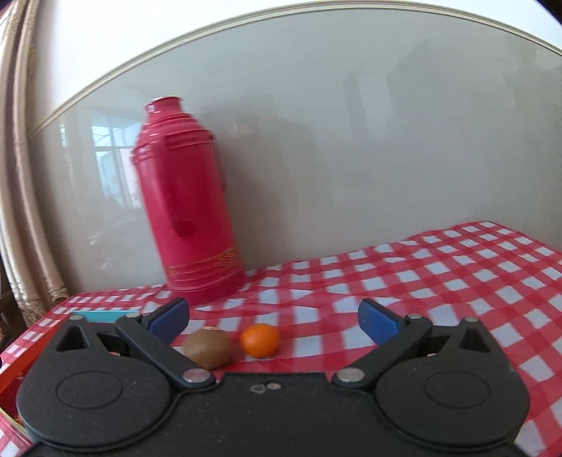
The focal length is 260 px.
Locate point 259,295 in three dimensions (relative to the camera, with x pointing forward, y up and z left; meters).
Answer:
(0.414, -0.091, 0.024)

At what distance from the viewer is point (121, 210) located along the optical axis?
55.6 cm

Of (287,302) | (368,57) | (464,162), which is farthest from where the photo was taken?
(464,162)

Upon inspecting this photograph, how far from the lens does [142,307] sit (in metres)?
0.44

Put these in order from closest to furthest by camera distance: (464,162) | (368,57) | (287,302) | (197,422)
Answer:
(197,422) < (287,302) < (368,57) < (464,162)

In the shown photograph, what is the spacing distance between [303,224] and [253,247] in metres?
0.12

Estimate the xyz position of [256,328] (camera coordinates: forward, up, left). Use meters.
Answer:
(0.274, -0.099, 0.019)

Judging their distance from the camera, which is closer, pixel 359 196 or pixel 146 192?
pixel 146 192

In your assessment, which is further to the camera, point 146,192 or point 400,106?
point 400,106

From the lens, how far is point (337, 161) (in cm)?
49.1

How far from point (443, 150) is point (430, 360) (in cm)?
56.4

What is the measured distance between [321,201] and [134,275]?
1.605 feet

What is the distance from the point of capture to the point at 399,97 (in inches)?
17.32

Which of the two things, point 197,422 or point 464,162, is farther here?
point 464,162

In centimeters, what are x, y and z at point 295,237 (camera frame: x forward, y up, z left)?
(53.7, 0.2, -4.4)

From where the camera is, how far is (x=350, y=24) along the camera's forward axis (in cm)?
40.2

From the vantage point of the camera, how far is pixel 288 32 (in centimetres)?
42.1

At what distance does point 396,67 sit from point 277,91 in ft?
0.87

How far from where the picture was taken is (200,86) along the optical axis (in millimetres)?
469

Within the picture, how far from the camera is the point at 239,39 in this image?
433 millimetres

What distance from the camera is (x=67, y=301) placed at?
53.5 cm

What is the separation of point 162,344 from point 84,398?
32 millimetres

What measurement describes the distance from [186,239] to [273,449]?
38.5cm
